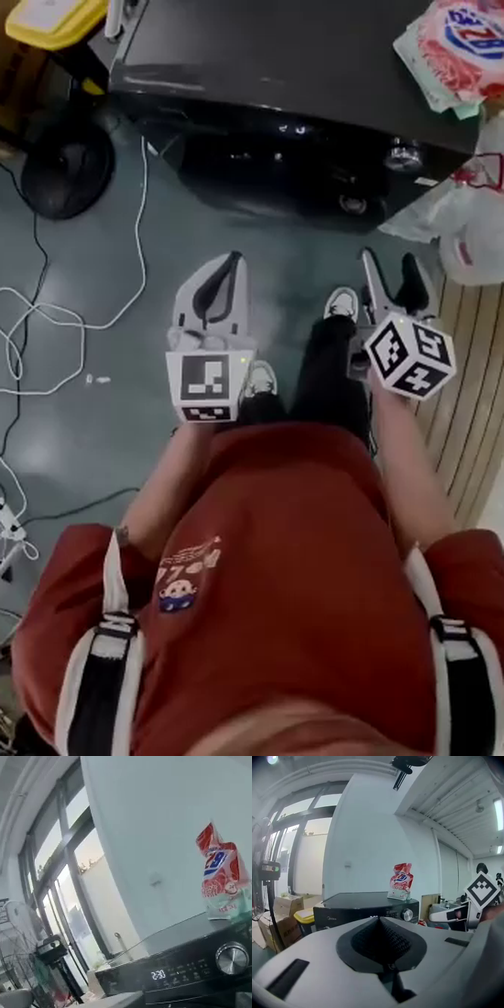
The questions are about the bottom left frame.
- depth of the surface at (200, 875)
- The camera is 37.4 inches from the surface at (200, 875).
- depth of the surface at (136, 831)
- The camera is 52.6 inches from the surface at (136, 831).
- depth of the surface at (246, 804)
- The camera is 30.1 inches from the surface at (246, 804).
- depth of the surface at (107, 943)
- The camera is 81.9 inches from the surface at (107, 943).
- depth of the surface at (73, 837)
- The camera is 98.5 inches from the surface at (73, 837).
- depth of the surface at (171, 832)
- The camera is 44.1 inches from the surface at (171, 832).
